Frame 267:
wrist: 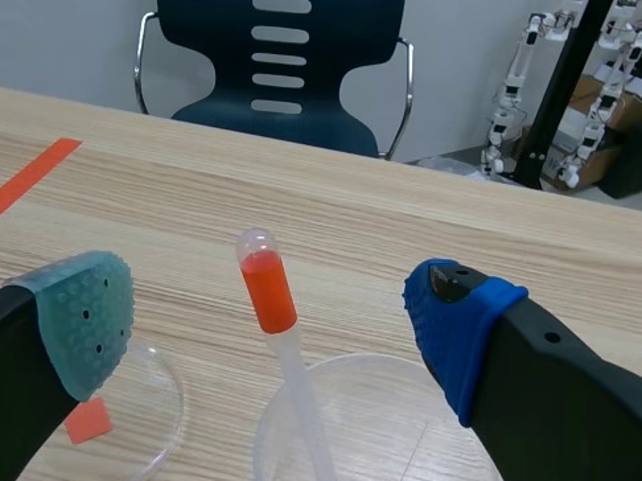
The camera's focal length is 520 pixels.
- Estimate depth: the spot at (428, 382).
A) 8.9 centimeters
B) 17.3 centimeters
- B)
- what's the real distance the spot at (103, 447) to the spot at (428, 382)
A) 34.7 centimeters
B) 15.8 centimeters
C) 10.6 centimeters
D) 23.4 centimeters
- B)
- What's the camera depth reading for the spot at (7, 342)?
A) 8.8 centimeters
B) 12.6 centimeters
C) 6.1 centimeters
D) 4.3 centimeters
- A)
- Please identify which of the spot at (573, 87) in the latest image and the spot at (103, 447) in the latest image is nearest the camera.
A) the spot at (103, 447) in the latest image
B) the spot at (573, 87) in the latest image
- A)
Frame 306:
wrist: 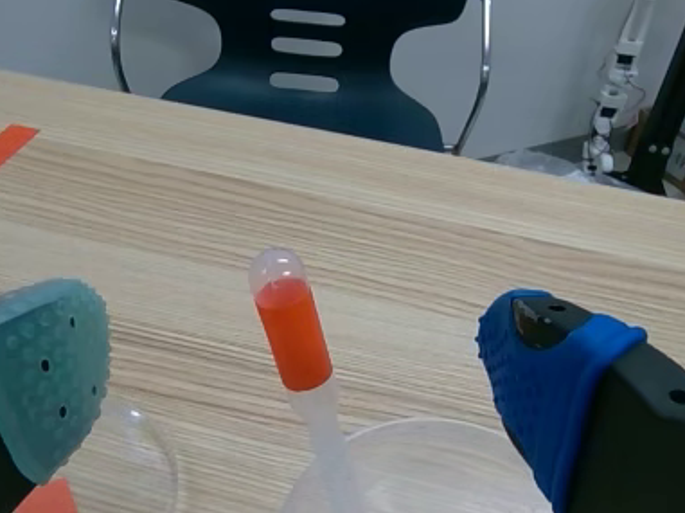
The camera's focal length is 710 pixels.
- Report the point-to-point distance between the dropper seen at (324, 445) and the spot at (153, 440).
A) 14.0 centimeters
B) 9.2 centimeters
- A)
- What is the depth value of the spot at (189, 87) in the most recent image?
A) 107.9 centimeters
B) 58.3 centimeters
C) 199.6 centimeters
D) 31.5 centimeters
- A)
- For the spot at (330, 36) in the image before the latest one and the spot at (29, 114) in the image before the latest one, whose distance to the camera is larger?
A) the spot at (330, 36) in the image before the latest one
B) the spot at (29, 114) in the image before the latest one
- A)
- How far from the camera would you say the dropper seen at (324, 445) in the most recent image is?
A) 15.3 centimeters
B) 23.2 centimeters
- A)
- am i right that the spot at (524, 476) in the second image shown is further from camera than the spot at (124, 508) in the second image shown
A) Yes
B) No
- B)
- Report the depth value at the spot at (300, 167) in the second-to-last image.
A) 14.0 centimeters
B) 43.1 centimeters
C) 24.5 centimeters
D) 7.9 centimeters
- B)
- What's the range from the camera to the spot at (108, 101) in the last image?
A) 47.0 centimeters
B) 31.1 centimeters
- A)
